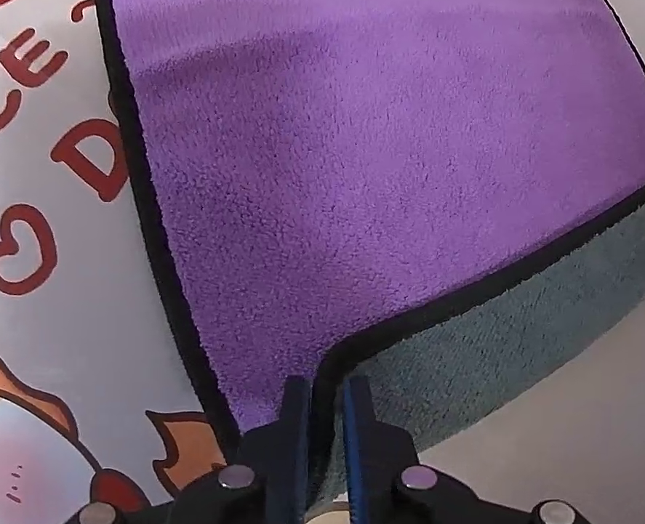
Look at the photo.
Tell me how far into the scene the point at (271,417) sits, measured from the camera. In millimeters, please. about 136 millimeters
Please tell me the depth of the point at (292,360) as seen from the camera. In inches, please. about 5.5 inches
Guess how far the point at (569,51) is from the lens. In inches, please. about 7.6 inches
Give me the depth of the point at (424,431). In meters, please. about 0.142 meters
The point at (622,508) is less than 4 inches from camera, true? nope
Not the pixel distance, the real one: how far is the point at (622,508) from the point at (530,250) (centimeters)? about 15.3 centimeters
